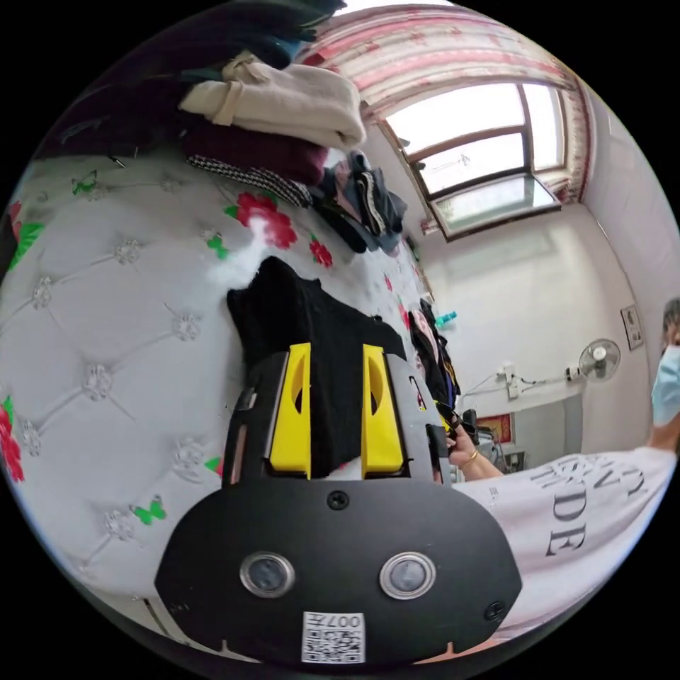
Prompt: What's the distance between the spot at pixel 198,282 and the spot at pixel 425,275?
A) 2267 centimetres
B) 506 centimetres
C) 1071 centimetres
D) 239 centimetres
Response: D)

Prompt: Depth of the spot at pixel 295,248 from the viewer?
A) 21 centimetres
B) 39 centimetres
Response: B)

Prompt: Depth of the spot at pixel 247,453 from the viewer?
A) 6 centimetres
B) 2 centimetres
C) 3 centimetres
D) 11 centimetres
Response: A)

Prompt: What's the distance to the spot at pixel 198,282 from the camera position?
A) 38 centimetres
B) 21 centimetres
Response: B)

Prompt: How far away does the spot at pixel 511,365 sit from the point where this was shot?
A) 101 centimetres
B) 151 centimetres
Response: B)

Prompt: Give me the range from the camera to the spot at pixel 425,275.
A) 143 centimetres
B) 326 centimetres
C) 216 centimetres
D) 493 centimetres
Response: C)

